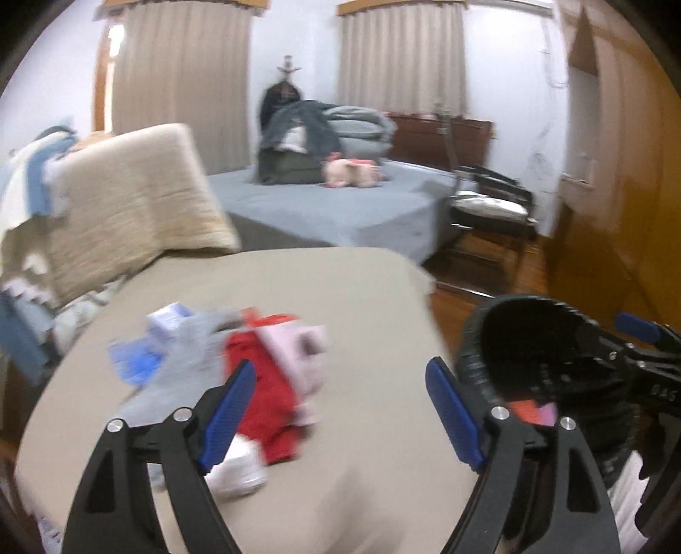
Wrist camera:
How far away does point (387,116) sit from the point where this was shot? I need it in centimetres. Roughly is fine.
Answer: About 226 cm.
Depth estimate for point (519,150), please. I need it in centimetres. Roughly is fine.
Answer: The depth is 169 cm.
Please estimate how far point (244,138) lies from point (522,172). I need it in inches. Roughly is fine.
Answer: Roughly 109 in in a straight line.
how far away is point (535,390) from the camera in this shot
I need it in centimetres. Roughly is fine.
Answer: It's about 36 cm away.
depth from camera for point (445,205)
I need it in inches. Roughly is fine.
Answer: About 54 in from the camera.
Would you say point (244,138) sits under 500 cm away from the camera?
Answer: Yes.
